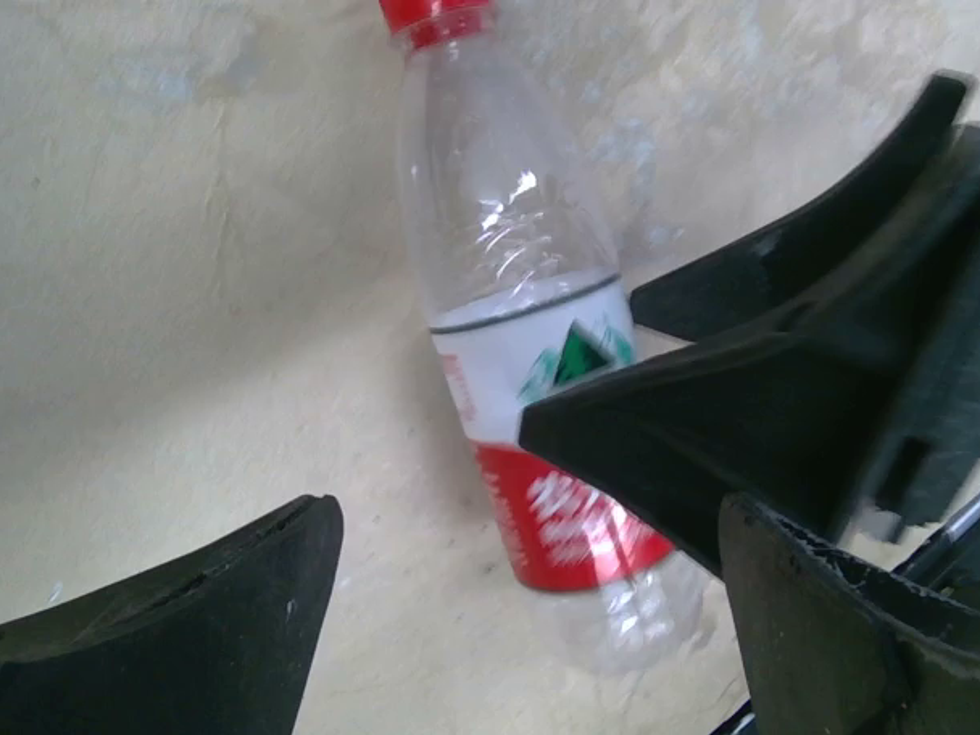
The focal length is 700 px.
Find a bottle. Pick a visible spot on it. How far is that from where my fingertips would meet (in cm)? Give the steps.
Where the fingertips would meet: at (528, 506), depth ≈ 14.8 cm
Bottle: at (508, 232), depth ≈ 19.6 cm
Ahead = object depth - fingertip depth = 19.6 - 14.8 = 4.8 cm
Right of the fingertips ≈ -0.8 cm
Down from the fingertips ≈ -6.9 cm
Straight-line distance = √(ahead² + right² + down²) = √(4.8² + (-0.8)² + (-6.9)²) = 8.4 cm
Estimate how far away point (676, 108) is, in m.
0.278
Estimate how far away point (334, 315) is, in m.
0.230
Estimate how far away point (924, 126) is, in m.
0.192
